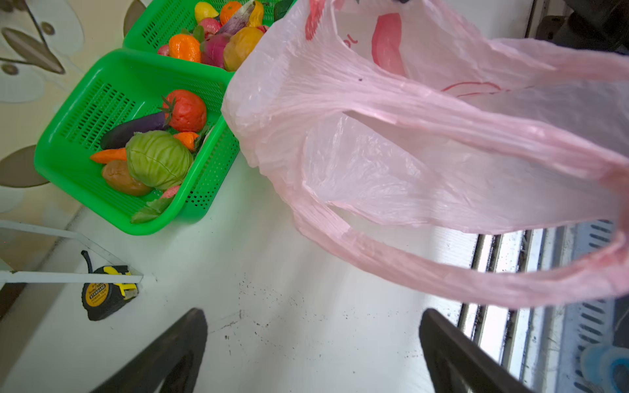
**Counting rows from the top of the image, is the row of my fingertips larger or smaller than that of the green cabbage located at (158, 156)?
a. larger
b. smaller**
a

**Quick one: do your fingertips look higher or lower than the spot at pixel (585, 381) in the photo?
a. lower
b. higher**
b

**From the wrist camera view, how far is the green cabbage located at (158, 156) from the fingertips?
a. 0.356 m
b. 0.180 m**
a

